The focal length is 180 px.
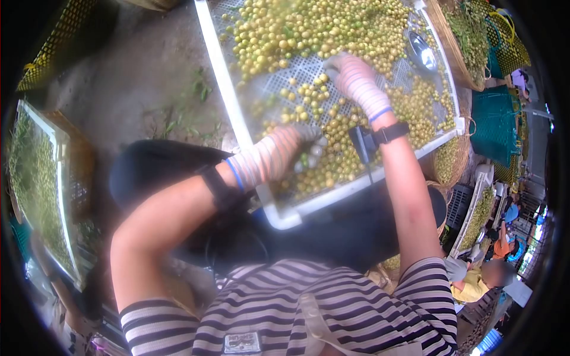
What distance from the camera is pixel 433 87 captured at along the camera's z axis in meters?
0.424

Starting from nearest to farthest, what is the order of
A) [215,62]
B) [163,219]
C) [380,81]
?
[163,219] → [215,62] → [380,81]

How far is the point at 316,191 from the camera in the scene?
0.386 meters

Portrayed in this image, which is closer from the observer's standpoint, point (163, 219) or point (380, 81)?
point (163, 219)

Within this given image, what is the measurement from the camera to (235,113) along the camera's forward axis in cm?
30.4

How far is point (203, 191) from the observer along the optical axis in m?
0.209

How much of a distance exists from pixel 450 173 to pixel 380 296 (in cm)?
96.4

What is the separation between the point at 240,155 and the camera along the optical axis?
23.8cm

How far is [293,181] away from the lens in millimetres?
371

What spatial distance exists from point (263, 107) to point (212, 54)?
0.149 metres

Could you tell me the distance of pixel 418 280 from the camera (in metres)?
0.172

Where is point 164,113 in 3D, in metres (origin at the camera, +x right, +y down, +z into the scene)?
(-0.421, -0.217, 0.529)

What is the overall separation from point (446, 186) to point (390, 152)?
0.785 meters

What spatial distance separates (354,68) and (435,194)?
34.6cm

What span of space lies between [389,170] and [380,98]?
0.409 ft

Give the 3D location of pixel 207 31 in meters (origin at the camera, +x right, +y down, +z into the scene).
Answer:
(-0.146, -0.281, 0.253)

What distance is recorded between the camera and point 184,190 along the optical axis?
7.87 inches

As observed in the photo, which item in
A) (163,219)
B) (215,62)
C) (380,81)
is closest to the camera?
(163,219)

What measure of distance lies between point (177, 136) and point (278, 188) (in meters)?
0.450

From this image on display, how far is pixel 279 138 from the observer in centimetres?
24.9

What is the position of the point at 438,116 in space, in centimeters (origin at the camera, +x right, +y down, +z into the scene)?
(56.2, -21.0, 45.2)

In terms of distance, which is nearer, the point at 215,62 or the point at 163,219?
the point at 163,219
